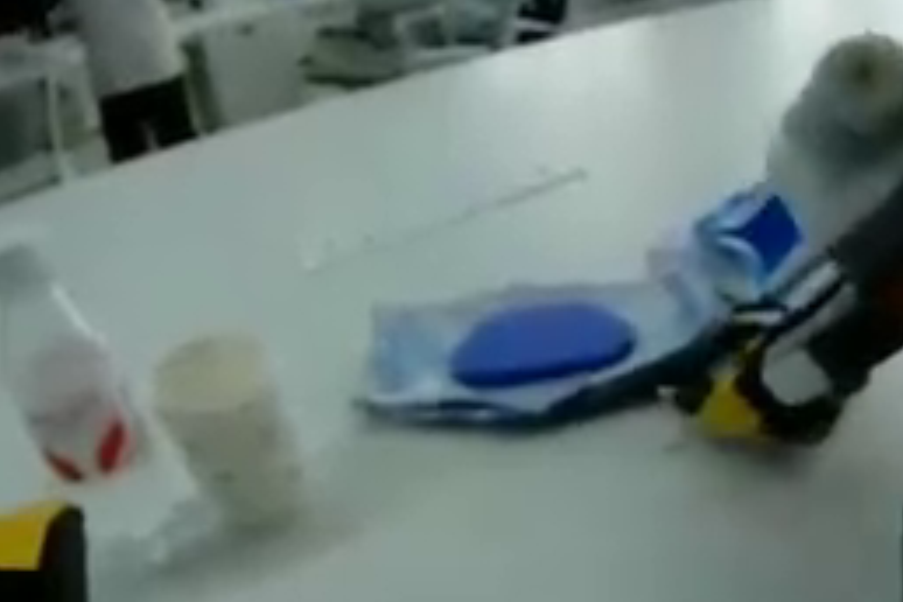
bigger irl out of the pad packet at [530, 355] and the bottle at [64, 369]: the pad packet
The cup at [232, 425], compared to the bottle at [64, 369], appears on the right side in the image.
To reach the pad packet at [530, 355], the bottle at [64, 369] would have to move horizontally in the image, toward the right.
the bottle at [64, 369] is the destination; in depth from the camera, the pad packet at [530, 355] goes closer
